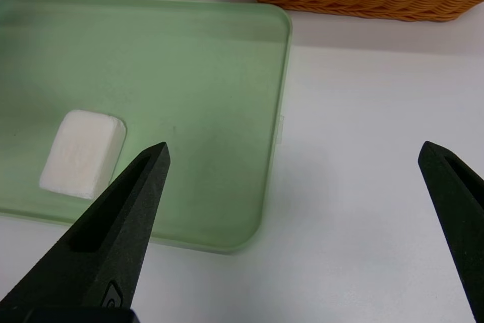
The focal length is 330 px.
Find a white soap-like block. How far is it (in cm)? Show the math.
Pixel: (83, 154)
Edges: (69, 195), (98, 113)
Apparent size = √((98 − 69)² + (195 − 113)²) = 87 px
Real size ≈ 8.5 cm
Distance = focal length × real size ÷ apparent size = 330 × 8.5 ÷ 87 = 32.2 cm
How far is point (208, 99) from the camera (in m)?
0.35
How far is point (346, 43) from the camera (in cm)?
35.5
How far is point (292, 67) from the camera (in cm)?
35.3
